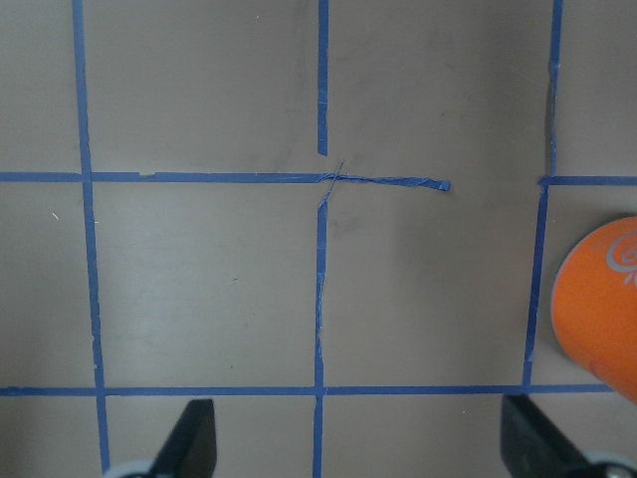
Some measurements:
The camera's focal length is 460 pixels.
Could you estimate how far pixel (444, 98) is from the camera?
18.8 in.

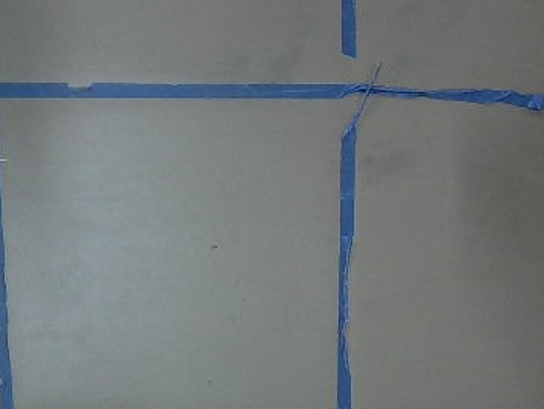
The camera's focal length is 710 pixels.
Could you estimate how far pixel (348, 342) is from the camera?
20.5 in.

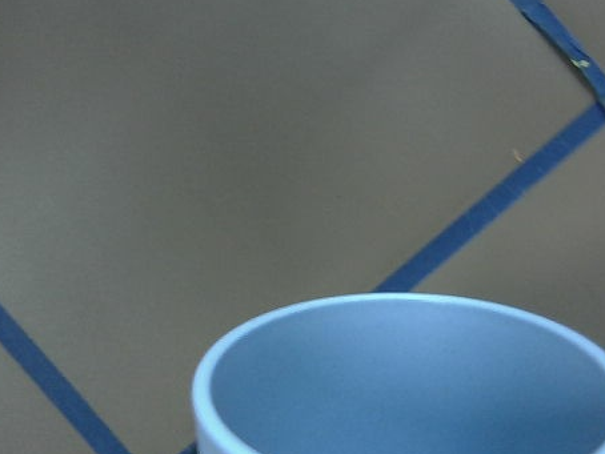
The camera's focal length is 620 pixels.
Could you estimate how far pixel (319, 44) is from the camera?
9.5 in.

